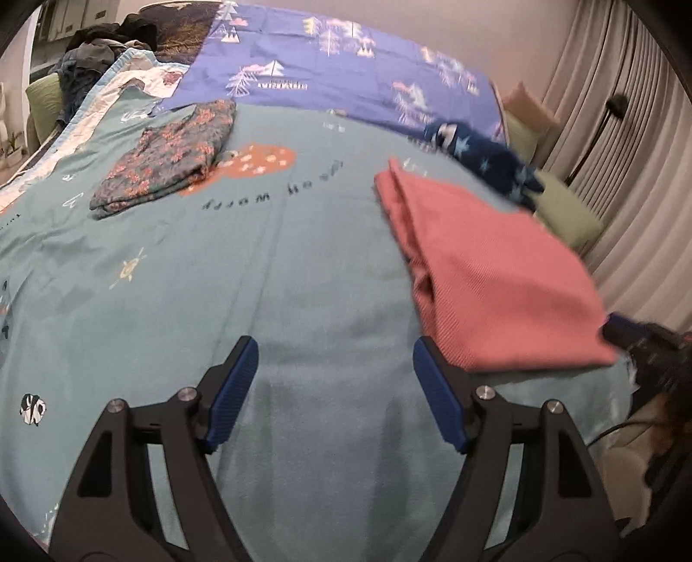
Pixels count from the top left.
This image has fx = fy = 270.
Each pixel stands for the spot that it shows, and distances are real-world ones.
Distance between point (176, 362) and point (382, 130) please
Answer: roughly 0.535 meters
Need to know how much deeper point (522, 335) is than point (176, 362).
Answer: Looks like 0.041 meters.
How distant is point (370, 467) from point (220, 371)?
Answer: Around 0.078 meters, point to point.
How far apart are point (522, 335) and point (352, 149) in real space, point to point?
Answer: About 0.301 meters, straight-line.
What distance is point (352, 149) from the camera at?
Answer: Point (352, 149) sits about 0.335 meters away.
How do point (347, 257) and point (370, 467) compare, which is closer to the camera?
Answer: Point (370, 467), it seems.
